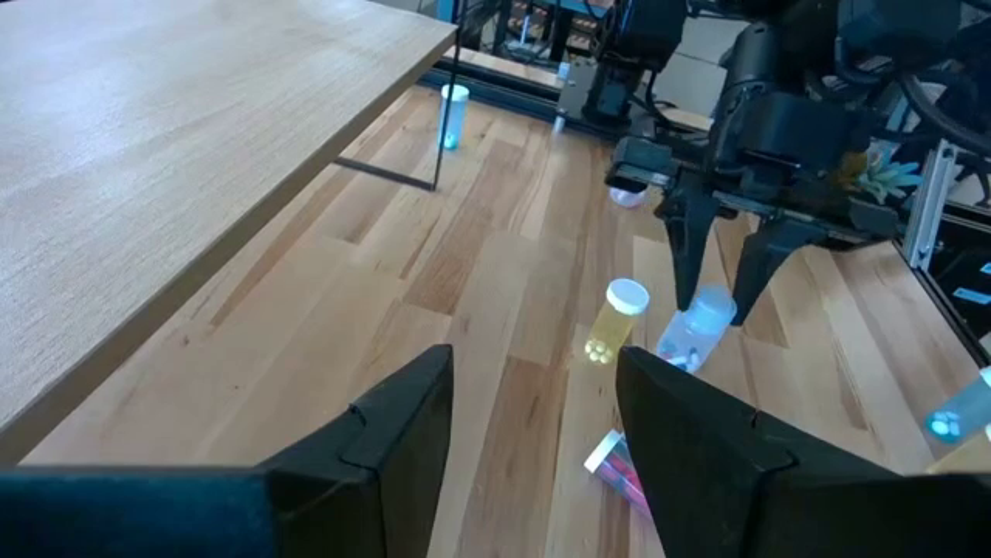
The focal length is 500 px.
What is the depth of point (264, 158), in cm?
20.1
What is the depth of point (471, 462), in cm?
28.3
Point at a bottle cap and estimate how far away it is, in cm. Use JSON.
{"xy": [709, 312], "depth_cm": 32.2}
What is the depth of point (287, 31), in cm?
30.3
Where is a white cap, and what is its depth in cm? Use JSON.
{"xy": [627, 295], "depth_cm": 32.1}
